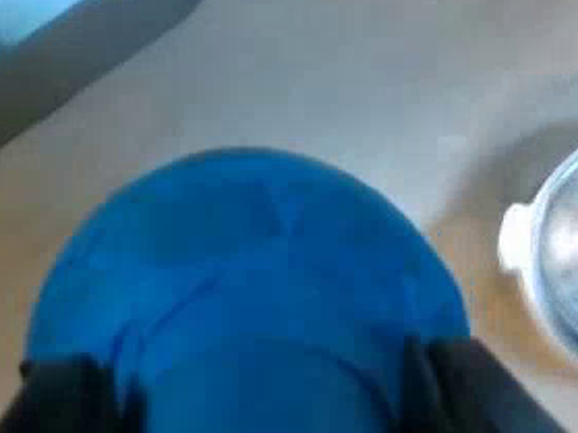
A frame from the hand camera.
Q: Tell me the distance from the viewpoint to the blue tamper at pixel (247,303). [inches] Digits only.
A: 4.7
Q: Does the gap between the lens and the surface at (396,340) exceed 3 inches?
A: yes
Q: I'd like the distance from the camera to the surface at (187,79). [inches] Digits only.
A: 11.8
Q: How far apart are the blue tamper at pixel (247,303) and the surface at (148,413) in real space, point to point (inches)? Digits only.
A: 0.7
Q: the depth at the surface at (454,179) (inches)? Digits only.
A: 12.1
